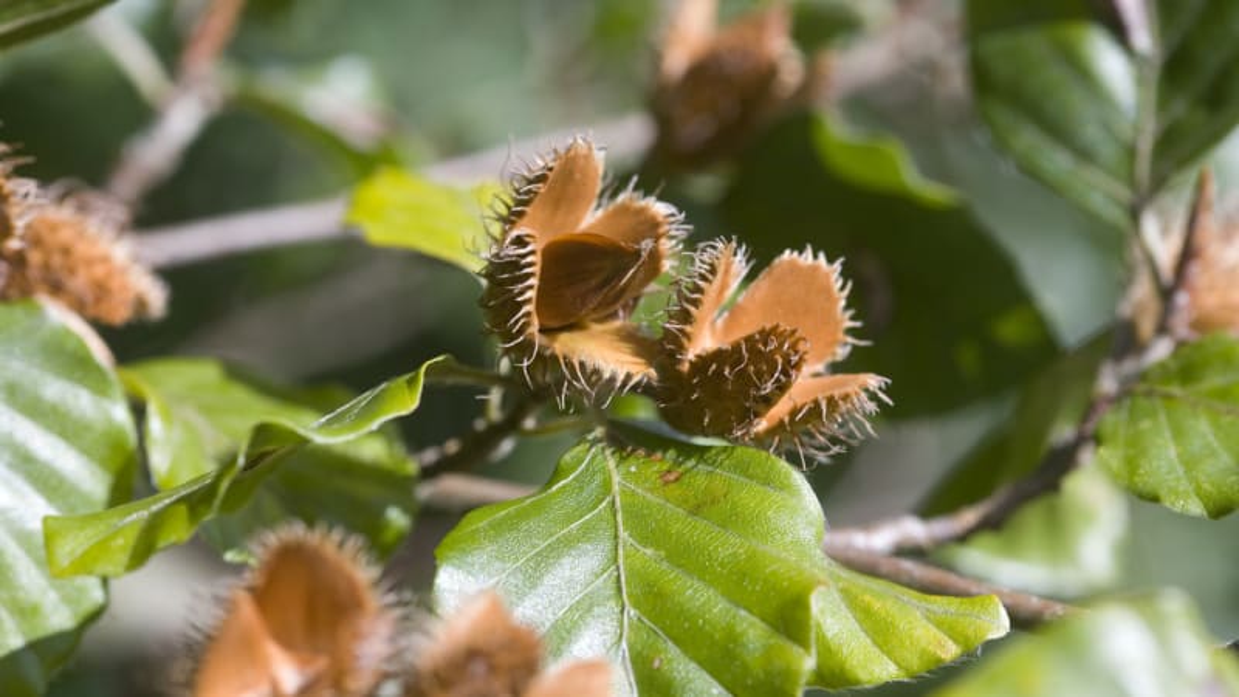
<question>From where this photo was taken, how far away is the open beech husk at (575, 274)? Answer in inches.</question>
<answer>Maybe 8.1 in.</answer>
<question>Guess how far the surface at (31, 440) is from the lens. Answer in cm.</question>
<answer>Around 21.5 cm.</answer>
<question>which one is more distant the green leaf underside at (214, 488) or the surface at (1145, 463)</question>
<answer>That would be the surface at (1145, 463).</answer>
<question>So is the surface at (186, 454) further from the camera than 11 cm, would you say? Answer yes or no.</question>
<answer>yes</answer>
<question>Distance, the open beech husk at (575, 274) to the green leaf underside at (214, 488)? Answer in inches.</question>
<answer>Approximately 1.6 in.</answer>
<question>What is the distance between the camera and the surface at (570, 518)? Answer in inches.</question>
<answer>It's about 8.1 in away.</answer>
